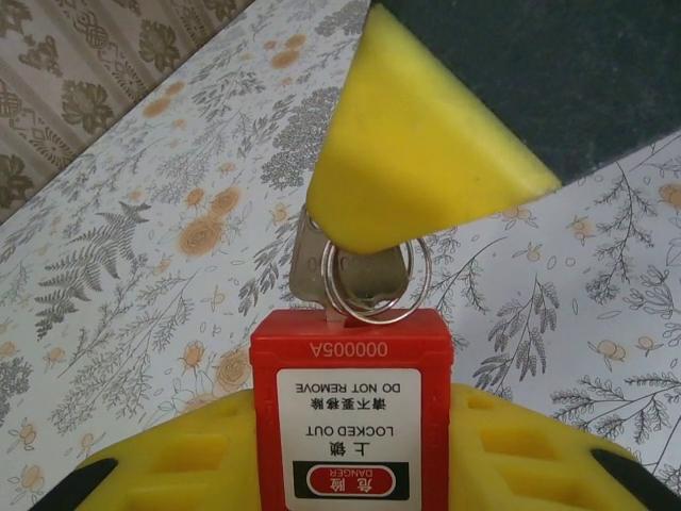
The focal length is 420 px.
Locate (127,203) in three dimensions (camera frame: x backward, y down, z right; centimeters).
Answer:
(-43.9, -5.6, -23.1)

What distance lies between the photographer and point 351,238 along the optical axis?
7.8cm

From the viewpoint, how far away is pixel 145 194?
0.441m

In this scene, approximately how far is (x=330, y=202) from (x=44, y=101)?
60.2cm

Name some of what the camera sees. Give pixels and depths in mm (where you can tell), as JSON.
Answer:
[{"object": "wire ring", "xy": [381, 284]}, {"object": "silver key", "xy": [314, 267], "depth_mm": 86}, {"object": "red padlock", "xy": [352, 411], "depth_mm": 77}]

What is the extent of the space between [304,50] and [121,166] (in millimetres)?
269

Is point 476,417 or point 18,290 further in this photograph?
point 18,290

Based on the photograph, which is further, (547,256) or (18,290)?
(18,290)

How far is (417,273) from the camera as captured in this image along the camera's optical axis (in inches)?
11.79

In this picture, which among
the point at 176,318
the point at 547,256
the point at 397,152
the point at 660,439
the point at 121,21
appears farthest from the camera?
the point at 121,21

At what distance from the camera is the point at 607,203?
0.293 m

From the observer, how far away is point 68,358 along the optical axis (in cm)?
33.7

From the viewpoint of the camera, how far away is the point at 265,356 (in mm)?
77

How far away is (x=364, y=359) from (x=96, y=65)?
25.15 inches

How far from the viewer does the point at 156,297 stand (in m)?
0.351

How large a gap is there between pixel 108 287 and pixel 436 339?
14.87 inches

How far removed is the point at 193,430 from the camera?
73 millimetres

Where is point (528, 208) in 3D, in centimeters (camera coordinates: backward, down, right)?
(-30.7, -3.6, 13.7)
